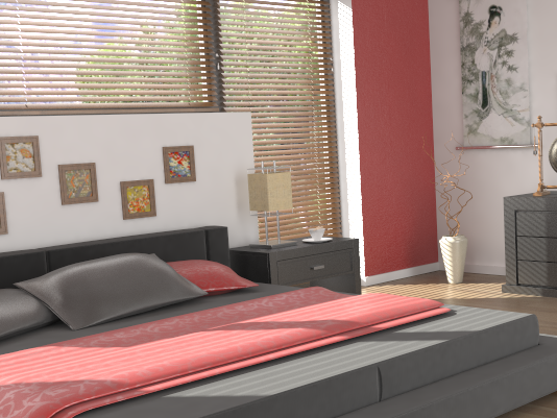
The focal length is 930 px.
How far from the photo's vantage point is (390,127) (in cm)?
647

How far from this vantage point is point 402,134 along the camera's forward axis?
655 centimetres

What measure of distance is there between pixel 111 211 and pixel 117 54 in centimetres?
92

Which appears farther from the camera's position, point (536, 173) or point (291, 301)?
point (536, 173)

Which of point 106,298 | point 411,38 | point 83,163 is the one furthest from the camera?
point 411,38

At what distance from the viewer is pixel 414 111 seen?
6.64m

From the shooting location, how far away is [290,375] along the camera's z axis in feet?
9.30

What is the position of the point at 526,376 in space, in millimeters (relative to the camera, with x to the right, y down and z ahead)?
(876, 595, 3192)

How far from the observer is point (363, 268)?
633 cm

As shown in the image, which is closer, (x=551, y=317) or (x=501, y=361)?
(x=501, y=361)

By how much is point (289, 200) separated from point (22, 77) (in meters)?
1.55

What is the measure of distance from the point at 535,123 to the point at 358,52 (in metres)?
1.28

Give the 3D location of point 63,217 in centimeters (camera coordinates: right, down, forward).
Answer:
(-106, 4, 474)

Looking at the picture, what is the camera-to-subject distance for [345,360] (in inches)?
117

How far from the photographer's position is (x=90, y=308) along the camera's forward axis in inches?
153

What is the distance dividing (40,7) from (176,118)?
0.88m

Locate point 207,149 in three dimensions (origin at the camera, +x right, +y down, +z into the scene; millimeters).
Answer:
(-398, -334, 5315)

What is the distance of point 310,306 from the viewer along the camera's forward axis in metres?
3.71

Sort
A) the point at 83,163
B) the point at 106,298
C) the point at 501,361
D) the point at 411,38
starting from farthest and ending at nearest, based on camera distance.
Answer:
the point at 411,38
the point at 83,163
the point at 106,298
the point at 501,361

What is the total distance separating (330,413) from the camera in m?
2.77

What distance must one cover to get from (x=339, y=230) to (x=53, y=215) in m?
2.28

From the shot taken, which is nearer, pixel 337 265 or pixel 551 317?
pixel 551 317

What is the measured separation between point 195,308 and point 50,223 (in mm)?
1008
